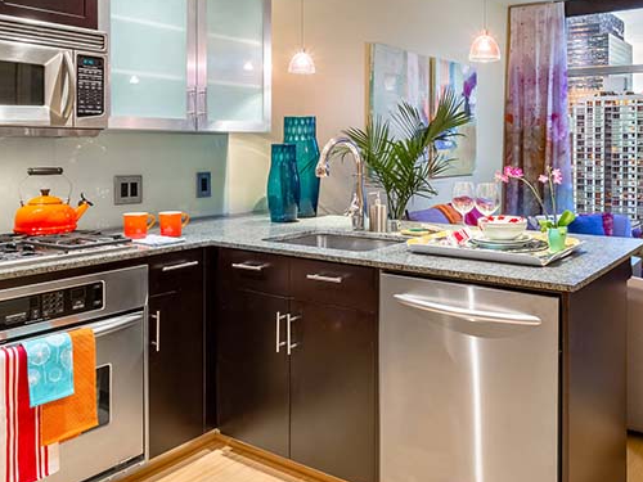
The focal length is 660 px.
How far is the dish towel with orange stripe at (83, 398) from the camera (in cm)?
216.6
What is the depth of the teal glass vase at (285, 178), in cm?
335.9
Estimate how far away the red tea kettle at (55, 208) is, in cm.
258.4
